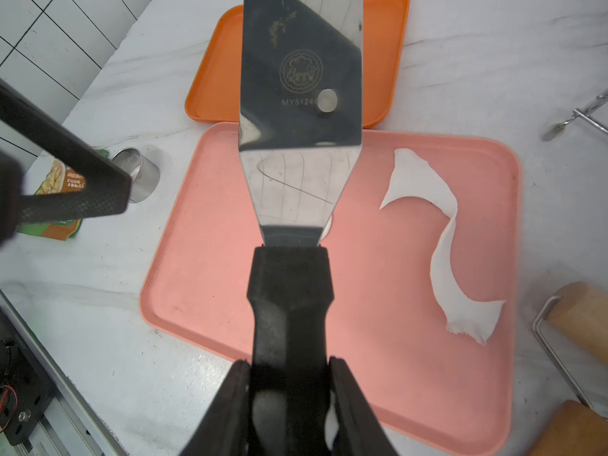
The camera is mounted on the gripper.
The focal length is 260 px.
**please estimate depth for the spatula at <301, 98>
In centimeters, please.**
Roughly 8.8cm.

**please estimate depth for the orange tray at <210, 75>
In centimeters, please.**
Roughly 42.1cm.

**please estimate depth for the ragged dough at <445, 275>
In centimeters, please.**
Roughly 25.2cm.

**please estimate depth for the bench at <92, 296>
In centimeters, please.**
Roughly 33.5cm.

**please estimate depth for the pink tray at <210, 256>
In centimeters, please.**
Roughly 31.3cm.

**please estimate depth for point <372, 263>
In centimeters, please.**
Roughly 27.1cm.

